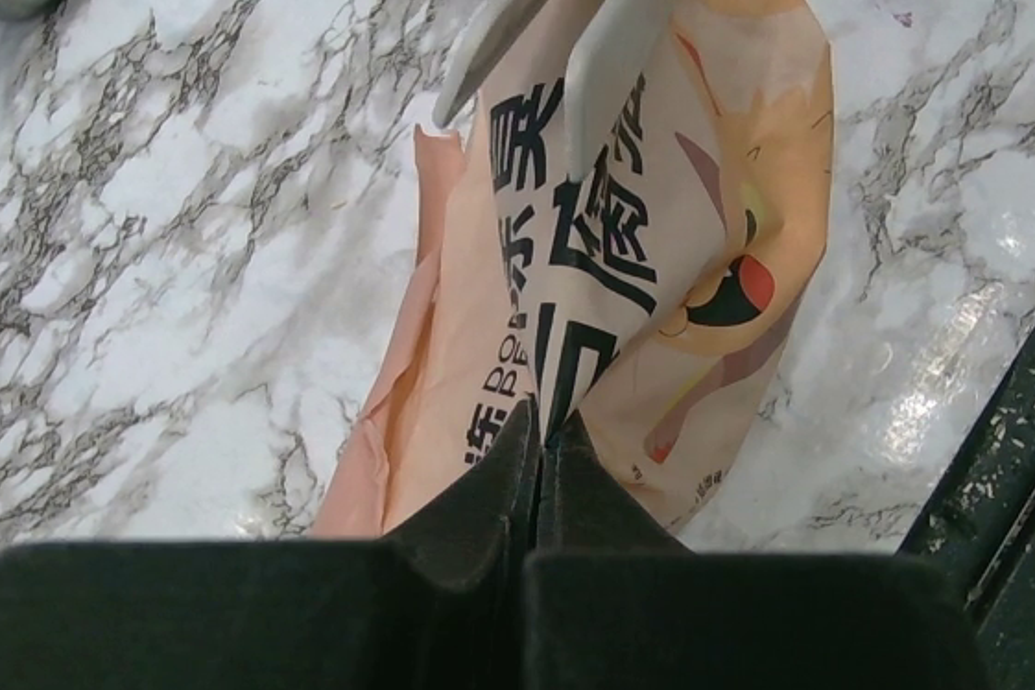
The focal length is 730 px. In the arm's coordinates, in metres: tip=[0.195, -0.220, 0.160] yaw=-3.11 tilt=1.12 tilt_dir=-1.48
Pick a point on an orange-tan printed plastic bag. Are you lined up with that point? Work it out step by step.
Orange-tan printed plastic bag: at (626, 297)
Where the gripper would land, going straight down: (549, 420)
Gap right in the image ≈ 0.018 m
Gap up in the image ≈ 0.018 m
Image right, in the arm's axes = (cos(yaw), sin(yaw)) = (cos(-3.11), sin(-3.11)) = (-1.000, -0.032)
Image up, in the arm's axes = (-sin(yaw), cos(yaw)) = (0.032, -1.000)
Move = gap right × image right + gap up × image up = 0.018 × (-1.000, -0.032) + 0.018 × (0.032, -1.000) = (-0.017, -0.019) m
New position = tip + move = (0.195, -0.220) + (-0.017, -0.019) = (0.178, -0.239) m
Distance to move = √((-0.017)² + (-0.019)²) = 0.025 m
Lined up (within 0.02 m)? 0.025 ≥ 0.02, so no
